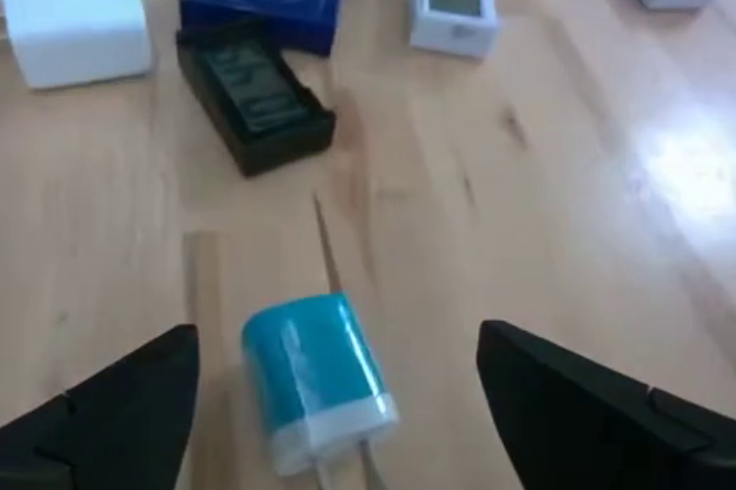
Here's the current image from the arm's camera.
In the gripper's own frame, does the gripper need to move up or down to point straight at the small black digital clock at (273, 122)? Go up.
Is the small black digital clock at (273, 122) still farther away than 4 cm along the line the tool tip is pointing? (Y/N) Y
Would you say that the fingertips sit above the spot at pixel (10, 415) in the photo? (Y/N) Y.
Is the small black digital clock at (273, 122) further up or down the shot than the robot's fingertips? The small black digital clock at (273, 122) is further up in the shot.
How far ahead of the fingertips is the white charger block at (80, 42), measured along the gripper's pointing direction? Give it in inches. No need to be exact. About 4 in along the axis.
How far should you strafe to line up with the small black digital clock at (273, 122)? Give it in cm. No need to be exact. Close to 2 cm to the left.
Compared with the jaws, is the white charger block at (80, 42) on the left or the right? The answer is left.
